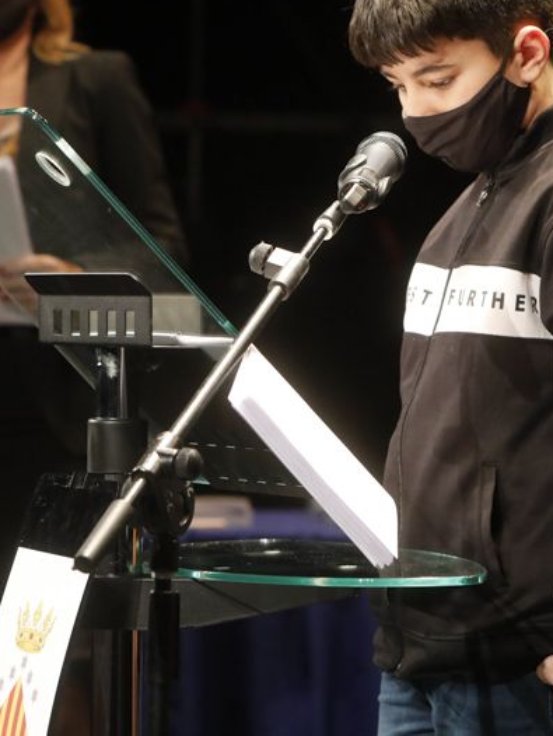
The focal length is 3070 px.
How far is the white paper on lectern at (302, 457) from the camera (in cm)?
259.0
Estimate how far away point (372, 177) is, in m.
2.924
